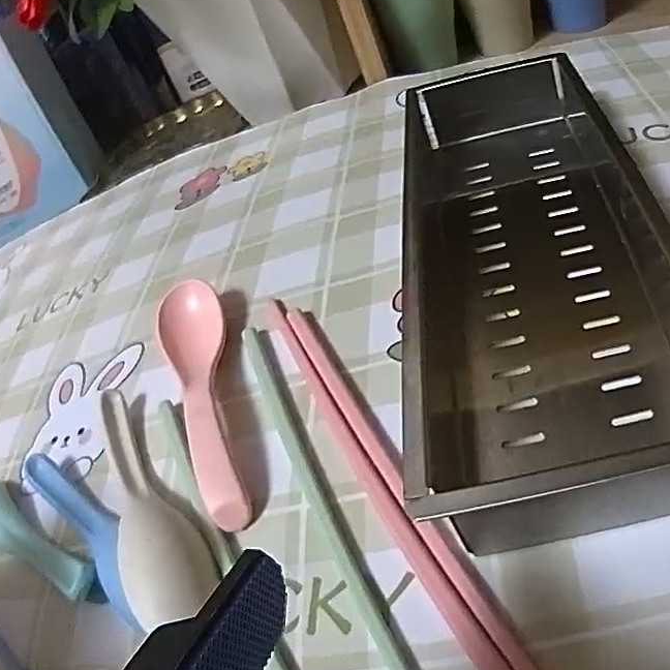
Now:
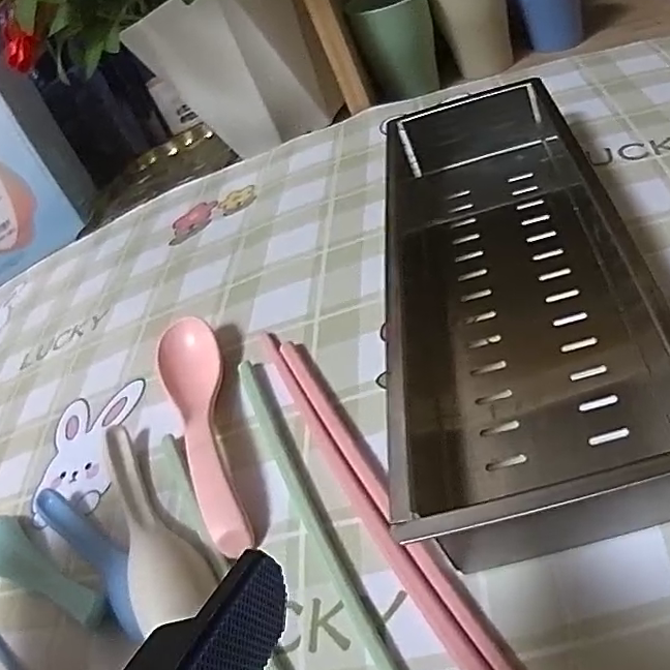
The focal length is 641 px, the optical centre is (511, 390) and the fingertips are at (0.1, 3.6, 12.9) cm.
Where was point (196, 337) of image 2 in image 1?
[199, 301]
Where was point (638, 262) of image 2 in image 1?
[669, 240]
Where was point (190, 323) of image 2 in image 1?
[194, 286]
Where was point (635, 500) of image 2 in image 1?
[660, 485]
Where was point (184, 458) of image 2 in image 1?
[182, 425]
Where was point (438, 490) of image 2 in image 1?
[452, 468]
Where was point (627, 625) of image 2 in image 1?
[648, 615]
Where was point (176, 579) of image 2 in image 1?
[168, 551]
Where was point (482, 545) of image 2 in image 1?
[496, 526]
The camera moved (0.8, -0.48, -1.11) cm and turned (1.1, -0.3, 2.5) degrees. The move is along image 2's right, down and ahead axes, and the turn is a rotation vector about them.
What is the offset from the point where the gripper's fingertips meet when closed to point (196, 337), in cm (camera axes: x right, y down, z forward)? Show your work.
Match in image 1: (199, 301)
Lens distortion: too large to triangulate
Estimated depth ≈ 29.9 cm
Right of the camera ≈ -16.1 cm
Down from the camera ≈ -2.7 cm
Offset = (right, down, depth) - fingertips = (-16.1, -2.7, 29.9) - (0.1, 3.6, 12.9) = (-16.2, -6.3, 17.0) cm
Would closing now pinch that exact spot? no
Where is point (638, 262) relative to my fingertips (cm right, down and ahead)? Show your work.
Match in image 1: (669, 240)
Lens distortion: too large to triangulate
Estimated depth ≈ 22.2 cm
Right of the camera ≈ 4.5 cm
Down from the camera ≈ -4.6 cm
Offset = (right, down, depth) - fingertips = (4.5, -4.6, 22.2) - (0.1, 3.6, 12.9) = (4.4, -8.2, 9.3) cm
Would closing now pinch that exact spot? no
